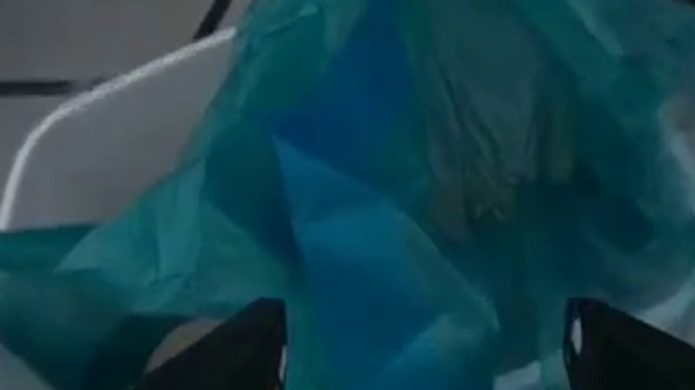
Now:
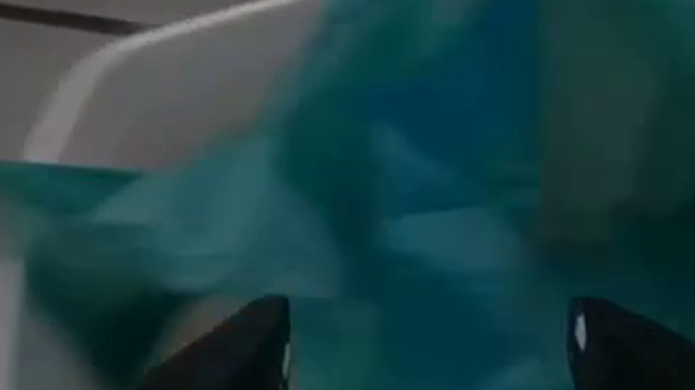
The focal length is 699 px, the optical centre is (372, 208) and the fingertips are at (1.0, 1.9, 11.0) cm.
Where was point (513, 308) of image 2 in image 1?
[424, 281]
